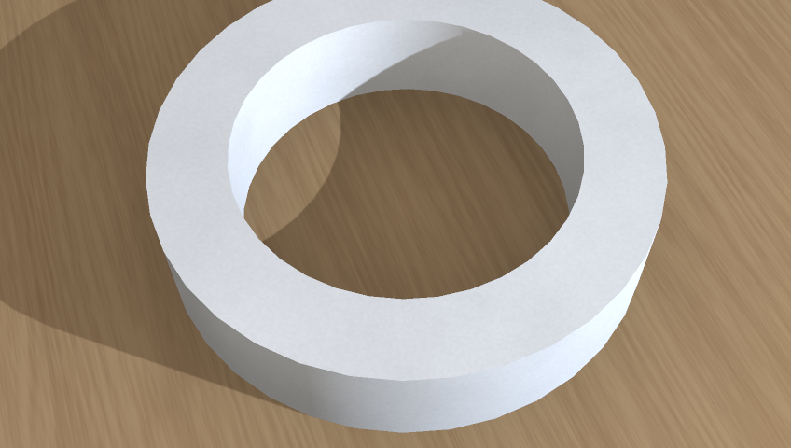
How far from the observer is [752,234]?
0.226 meters

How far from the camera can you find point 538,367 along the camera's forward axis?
0.619ft

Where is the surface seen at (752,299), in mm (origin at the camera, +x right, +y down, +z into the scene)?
(78, 16, 216)

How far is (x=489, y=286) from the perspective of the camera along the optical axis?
0.191 m

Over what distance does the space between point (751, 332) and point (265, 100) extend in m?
0.120

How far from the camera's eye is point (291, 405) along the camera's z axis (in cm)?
20.2

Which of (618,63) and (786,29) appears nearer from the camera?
(618,63)

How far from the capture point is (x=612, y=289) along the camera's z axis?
0.190 meters

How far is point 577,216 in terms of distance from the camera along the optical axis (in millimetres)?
200

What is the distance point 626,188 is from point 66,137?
13.6cm

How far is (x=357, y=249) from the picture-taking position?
8.84 inches

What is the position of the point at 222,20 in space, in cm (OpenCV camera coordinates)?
(-4.7, -5.5, 26.7)

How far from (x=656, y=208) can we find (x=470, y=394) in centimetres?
5.4

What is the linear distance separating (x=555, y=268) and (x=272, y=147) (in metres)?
0.083

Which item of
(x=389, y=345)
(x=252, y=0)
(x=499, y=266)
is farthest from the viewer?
(x=252, y=0)

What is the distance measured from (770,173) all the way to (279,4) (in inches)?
4.88

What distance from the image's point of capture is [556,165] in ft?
0.774

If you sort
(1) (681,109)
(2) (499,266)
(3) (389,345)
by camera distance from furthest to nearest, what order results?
(1) (681,109) > (2) (499,266) > (3) (389,345)

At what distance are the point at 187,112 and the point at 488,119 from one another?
75 mm

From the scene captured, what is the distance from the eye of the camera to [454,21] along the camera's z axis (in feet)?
0.761

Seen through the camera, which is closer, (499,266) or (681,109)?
(499,266)

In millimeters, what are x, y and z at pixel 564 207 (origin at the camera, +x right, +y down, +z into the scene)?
(40, -4, 230)
